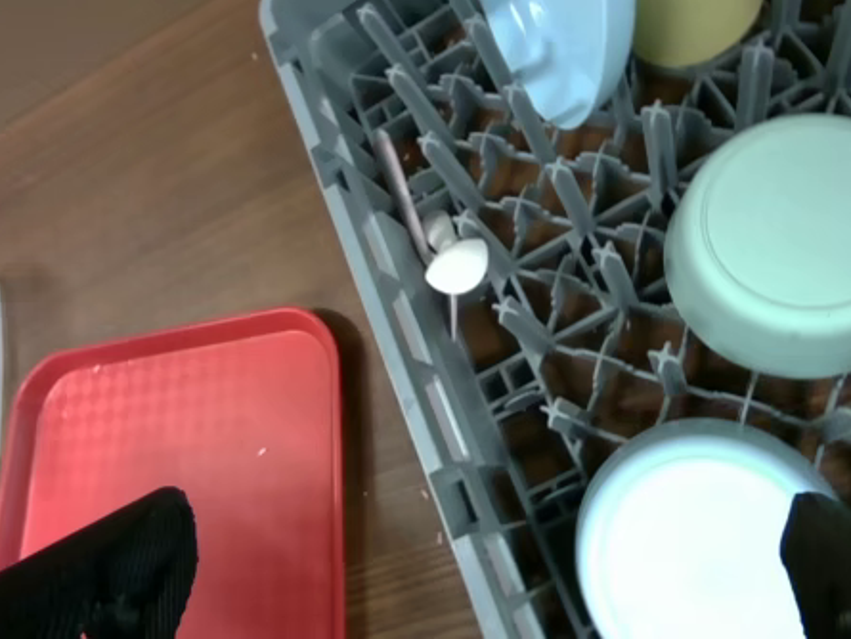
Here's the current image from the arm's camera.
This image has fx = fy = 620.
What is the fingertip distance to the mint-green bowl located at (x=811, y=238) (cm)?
20.8
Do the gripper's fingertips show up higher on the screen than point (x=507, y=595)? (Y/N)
Y
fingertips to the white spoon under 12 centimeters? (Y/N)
N
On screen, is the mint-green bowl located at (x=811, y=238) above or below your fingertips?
above
